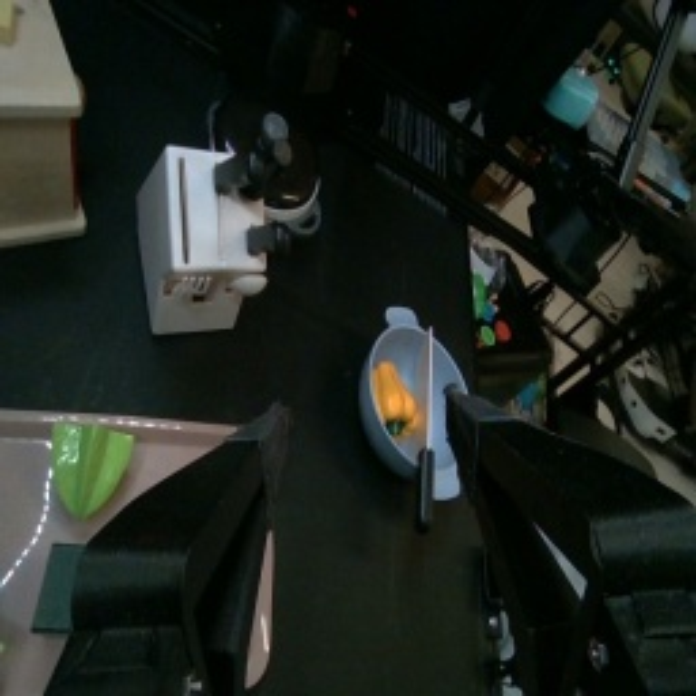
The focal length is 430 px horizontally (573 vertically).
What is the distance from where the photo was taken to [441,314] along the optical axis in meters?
0.545

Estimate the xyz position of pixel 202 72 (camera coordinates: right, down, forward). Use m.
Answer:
(-0.177, -0.252, 0.509)

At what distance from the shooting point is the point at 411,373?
45.6 cm

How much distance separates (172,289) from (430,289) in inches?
13.19

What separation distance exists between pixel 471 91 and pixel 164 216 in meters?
0.623

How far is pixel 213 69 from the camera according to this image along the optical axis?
520 mm

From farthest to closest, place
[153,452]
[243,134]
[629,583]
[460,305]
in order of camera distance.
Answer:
1. [460,305]
2. [243,134]
3. [153,452]
4. [629,583]

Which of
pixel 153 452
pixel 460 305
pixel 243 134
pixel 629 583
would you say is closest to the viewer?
pixel 629 583

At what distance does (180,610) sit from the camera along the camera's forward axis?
0.226ft

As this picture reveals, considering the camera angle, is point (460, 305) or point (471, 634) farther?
point (460, 305)

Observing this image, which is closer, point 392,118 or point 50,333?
point 50,333

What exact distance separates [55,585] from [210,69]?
1.486 ft

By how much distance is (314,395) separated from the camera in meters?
0.414

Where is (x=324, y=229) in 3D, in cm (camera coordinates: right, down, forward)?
(-2.9, -10.7, 50.4)

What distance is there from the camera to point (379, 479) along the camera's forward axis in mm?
413

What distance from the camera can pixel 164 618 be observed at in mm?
69

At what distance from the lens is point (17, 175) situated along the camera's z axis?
310 mm

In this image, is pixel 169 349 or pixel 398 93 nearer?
pixel 169 349

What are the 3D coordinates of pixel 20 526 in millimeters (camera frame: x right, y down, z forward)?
(-212, 85, 272)

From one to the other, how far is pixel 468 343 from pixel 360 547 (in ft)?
0.859

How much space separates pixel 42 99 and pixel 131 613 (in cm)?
32.1

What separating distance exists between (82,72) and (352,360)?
354 millimetres

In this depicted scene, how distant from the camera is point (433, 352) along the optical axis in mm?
448
